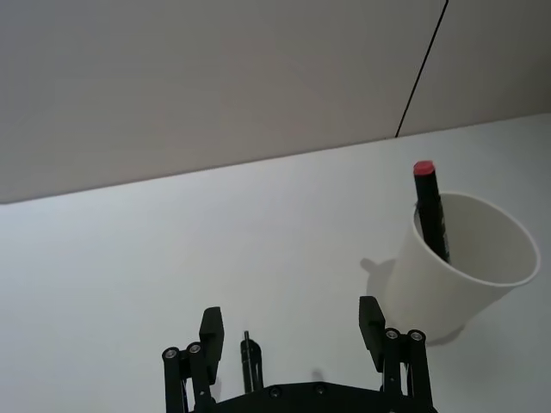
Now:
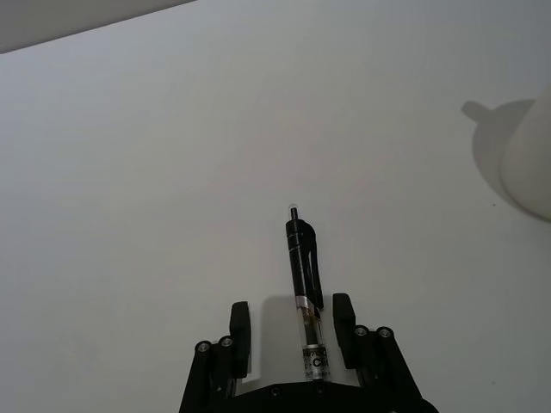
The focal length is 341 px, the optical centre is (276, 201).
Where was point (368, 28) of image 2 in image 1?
[297, 209]
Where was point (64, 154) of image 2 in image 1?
[72, 288]
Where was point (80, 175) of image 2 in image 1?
[83, 305]
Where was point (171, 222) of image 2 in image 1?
[153, 344]
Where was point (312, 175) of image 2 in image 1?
[257, 310]
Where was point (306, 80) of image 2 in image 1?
[255, 243]
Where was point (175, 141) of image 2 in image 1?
[159, 282]
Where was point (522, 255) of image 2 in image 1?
hidden
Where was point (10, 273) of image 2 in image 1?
[13, 388]
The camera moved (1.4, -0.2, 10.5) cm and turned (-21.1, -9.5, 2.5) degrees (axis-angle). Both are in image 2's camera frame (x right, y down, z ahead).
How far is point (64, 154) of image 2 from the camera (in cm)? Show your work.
Match in image 1: (72, 288)
Lens distortion: small
Without the rotation = (72, 288) rotated by (21.1, 9.5, -2.5) degrees = (148, 165)
Disparity in x = 148 - 64 = 84 px
Pixels from centre = 148 - 276 = -128 px
Depth = (focal length · move right - pixels from centre · move ahead) / disparity = (341 · 1.4 - (-128) · 10.5) / 84 = (477.4 - (-1344)) / 84 = 1821.4 / 84 = 21.7 cm
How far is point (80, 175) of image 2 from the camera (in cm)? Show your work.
Match in image 1: (83, 305)
Lens distortion: small
Without the rotation = (83, 305) rotated by (21.1, 9.5, -2.5) degrees = (160, 180)
Disparity in x = 160 - 80 = 80 px
Pixels from centre = 160 - 276 = -116 px
Depth = (focal length · move right - pixels from centre · move ahead) / disparity = (341 · 1.4 - (-116) · 10.5) / 80 = (477.4 - (-1218)) / 80 = 1695.4 / 80 = 21.2 cm
